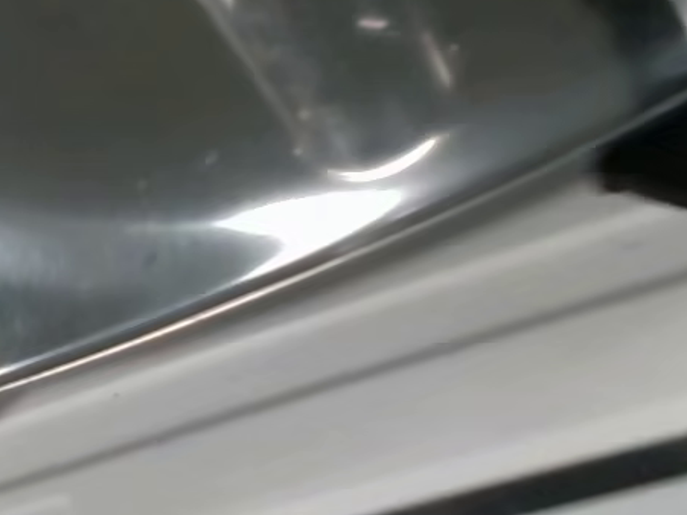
What's the 3D distance the pan at (47,189) to the surface at (177,369)?
Around 5 centimetres.
What is the distance between the camera and the pan at (47,189)?
20 centimetres or so.
Work out how far the surface at (372,200) is from the camera's viewpoint.
I'd estimate 17 centimetres.
What's the depth of the surface at (148,49) in this frame?
Close to 21 centimetres.
What distance separates the surface at (597,454) from the camera?
I'd estimate 14 centimetres.
